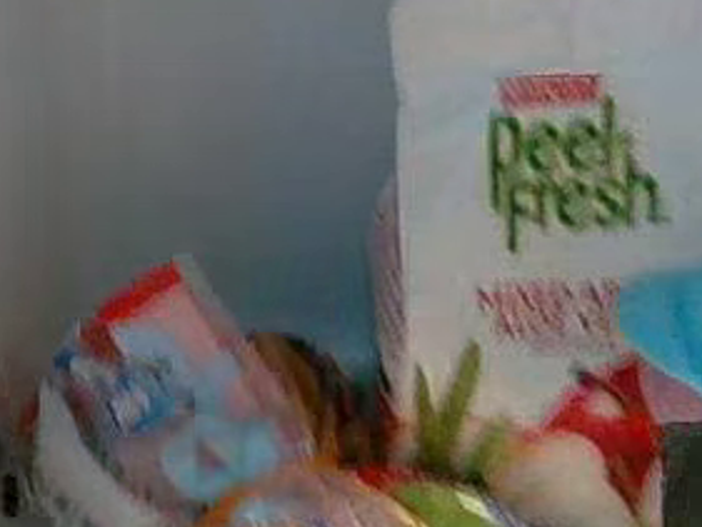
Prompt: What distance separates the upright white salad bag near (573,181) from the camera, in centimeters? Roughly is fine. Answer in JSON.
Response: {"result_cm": 19}

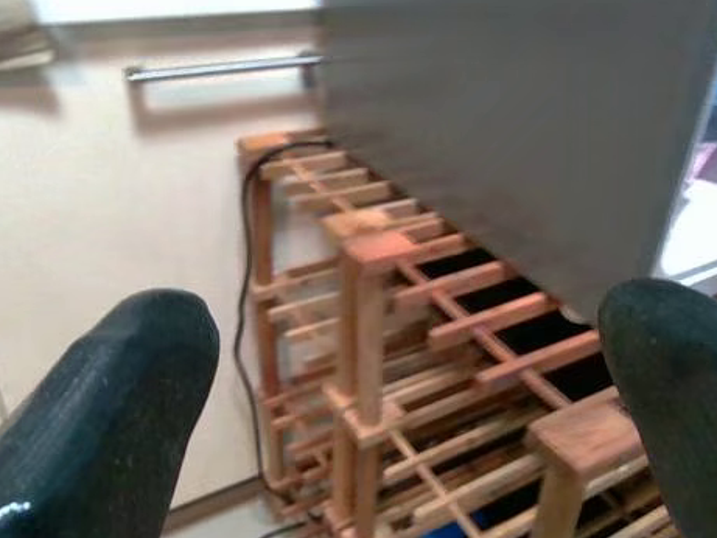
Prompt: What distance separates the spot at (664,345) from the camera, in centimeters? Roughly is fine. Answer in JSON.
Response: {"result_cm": 8}

